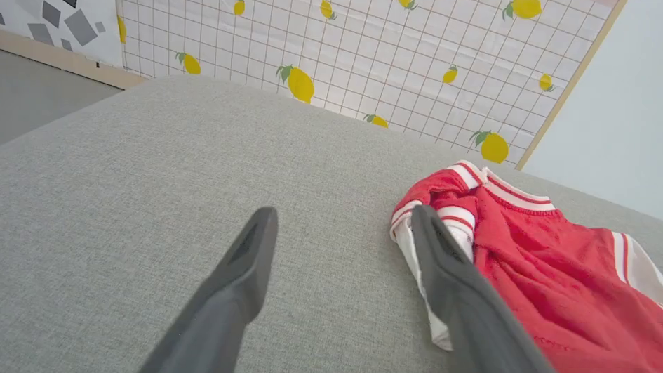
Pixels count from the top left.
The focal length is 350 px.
Operator: ok so the lemon-print grid panel at <339, 36> and the spot at <229, 218>, which one is further away from the camera in this shot
Return JSON.
Robot: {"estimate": "lemon-print grid panel at <339, 36>"}
Operator: ok so the spot at <256, 79> and the spot at <56, 170>, which one is further away from the camera in this shot
Return JSON.
Robot: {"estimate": "spot at <256, 79>"}
Operator: ok so the spot at <8, 153> and the spot at <34, 35>, which one is further away from the camera in this shot
Return JSON.
Robot: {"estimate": "spot at <34, 35>"}
